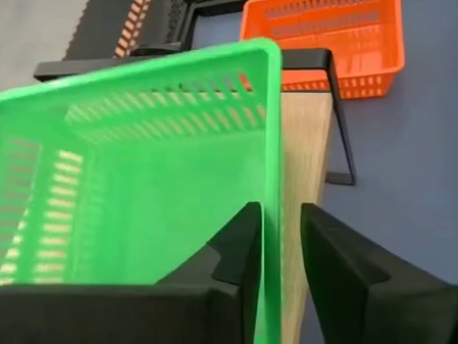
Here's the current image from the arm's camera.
how far till the fingertips are even with the green basket at (115, 181)
Tell me briefly.
Close to 3.7 inches.
In which lateral direction, left or right, does the green basket at (115, 181) sit relative to the gripper? Tell me briefly.
Left, that's it.
